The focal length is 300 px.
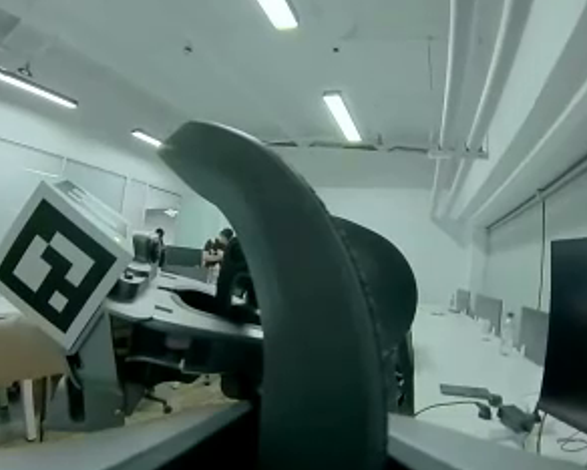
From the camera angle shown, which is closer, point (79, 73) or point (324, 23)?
point (324, 23)

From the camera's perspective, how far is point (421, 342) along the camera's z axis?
1.59 meters

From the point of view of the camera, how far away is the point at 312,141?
4759mm

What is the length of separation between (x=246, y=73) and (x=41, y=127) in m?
2.80

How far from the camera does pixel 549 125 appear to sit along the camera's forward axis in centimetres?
124.6

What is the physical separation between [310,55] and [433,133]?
201.4cm

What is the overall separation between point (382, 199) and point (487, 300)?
265.8cm

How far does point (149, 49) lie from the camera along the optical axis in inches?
116.90

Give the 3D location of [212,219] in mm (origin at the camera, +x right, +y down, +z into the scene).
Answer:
(-1405, -272, 5157)

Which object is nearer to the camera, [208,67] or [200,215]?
[208,67]

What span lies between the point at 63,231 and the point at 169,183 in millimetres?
5669

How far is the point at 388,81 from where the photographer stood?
10.069 ft

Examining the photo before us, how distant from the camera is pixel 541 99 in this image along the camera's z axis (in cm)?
111.1

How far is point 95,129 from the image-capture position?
3.94 metres

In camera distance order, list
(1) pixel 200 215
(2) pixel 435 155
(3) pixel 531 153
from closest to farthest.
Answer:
(3) pixel 531 153 → (2) pixel 435 155 → (1) pixel 200 215

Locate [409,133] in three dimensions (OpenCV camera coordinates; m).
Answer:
(1.615, -1.437, 4.068)

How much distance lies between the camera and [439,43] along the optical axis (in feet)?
7.61

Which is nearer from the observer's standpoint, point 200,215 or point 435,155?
point 435,155

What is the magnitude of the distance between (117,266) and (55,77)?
4.88 m

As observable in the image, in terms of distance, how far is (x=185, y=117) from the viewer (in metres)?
4.76

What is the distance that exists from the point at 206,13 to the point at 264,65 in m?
0.90

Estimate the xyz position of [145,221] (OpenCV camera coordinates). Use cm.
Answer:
(-251.8, -25.0, 488.5)

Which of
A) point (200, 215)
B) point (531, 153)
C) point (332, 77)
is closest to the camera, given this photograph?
point (531, 153)
